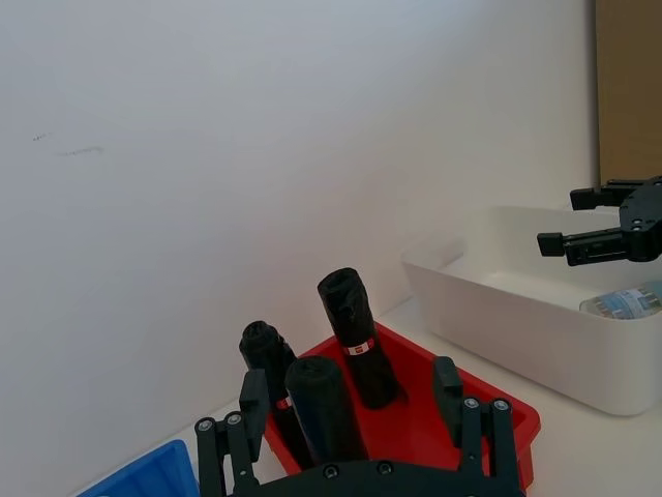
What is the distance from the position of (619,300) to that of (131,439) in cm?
57.8

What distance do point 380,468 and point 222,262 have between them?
1.350 ft

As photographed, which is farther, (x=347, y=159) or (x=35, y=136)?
(x=347, y=159)

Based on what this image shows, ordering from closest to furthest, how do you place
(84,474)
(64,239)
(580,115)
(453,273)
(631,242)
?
(631,242), (64,239), (84,474), (453,273), (580,115)

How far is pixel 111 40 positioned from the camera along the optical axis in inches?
16.13

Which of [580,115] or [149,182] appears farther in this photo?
[580,115]

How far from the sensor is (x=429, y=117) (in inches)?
24.29

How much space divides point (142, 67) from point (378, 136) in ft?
1.010

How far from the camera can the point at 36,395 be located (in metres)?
0.430

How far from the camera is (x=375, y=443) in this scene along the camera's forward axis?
0.412 m

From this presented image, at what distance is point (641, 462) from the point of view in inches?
12.91

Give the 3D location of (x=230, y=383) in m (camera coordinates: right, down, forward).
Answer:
(-0.136, 0.187, 0.540)

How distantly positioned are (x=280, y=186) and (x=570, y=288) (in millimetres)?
406

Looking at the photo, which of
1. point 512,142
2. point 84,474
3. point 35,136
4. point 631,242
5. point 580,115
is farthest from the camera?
point 580,115

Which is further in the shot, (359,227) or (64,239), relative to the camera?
(359,227)

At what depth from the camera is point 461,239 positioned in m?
0.601

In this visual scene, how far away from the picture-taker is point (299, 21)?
1.629 ft

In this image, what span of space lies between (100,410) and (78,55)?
1.260ft

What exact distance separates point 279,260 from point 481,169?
0.384 meters

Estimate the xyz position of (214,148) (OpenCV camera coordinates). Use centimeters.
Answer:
(-13.8, -11.0, 47.6)

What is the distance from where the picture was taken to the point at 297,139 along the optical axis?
0.522 m

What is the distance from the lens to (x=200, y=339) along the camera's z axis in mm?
507

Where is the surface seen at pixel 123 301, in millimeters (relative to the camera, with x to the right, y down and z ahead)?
(-236, 66, 456)
